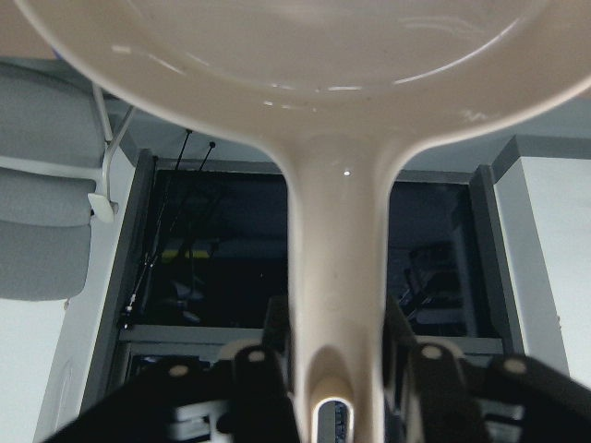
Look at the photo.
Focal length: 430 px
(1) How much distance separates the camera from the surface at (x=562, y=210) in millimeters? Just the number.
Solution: 1754
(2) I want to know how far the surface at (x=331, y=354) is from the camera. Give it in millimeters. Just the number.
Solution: 132
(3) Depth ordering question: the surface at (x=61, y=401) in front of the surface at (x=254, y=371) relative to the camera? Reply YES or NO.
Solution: NO
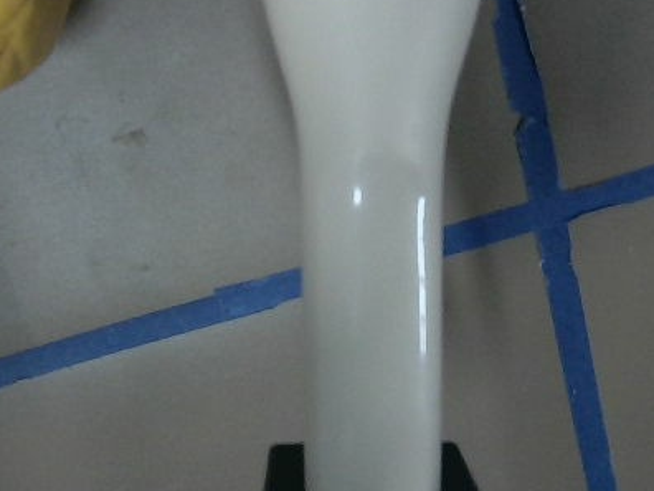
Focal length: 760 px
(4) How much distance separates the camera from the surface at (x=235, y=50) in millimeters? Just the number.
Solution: 199
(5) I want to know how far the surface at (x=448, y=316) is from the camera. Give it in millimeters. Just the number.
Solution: 237
